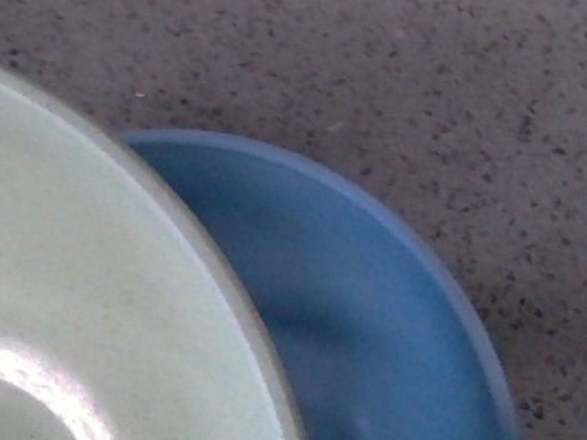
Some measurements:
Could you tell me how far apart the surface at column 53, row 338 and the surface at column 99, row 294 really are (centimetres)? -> ~1.4 centimetres
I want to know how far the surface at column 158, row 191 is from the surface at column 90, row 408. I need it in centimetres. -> ~6.0 centimetres
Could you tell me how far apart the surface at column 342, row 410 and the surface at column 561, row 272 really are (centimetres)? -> ~5.9 centimetres
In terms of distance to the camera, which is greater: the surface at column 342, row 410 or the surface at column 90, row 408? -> the surface at column 342, row 410
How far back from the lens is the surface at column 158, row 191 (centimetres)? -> ~8.7 centimetres
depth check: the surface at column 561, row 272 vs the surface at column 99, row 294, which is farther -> the surface at column 561, row 272
